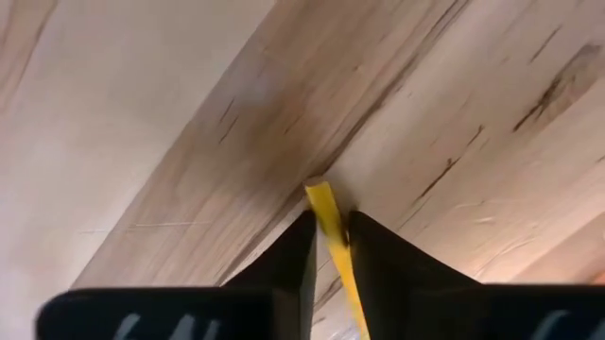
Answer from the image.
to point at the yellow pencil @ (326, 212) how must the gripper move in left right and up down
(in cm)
0.4 left / 0.6 up

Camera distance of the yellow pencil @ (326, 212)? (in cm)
10.2

